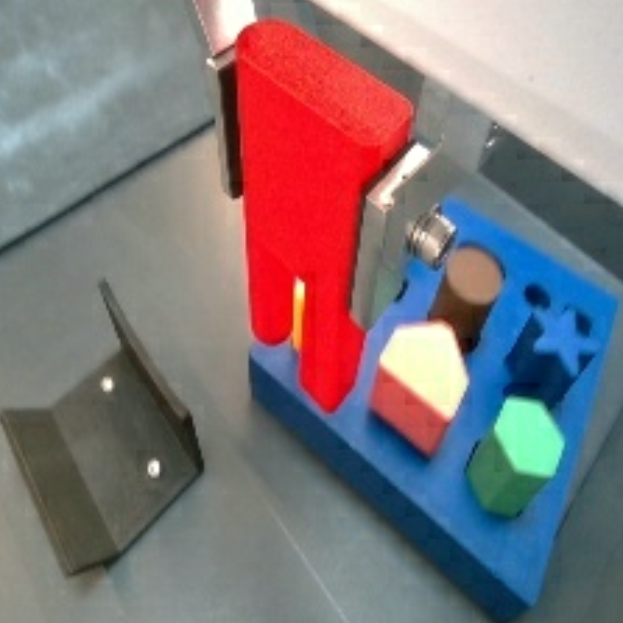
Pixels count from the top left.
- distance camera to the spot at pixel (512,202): 51.7 centimeters.
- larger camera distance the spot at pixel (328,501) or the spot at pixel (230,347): The spot at pixel (230,347).
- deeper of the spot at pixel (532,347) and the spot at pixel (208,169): The spot at pixel (208,169).
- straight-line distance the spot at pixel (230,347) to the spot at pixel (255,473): 9.6 centimeters.
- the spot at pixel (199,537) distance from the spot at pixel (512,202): 43.3 centimeters.
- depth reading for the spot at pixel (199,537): 32.3 centimeters.
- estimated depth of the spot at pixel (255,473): 34.9 centimeters.
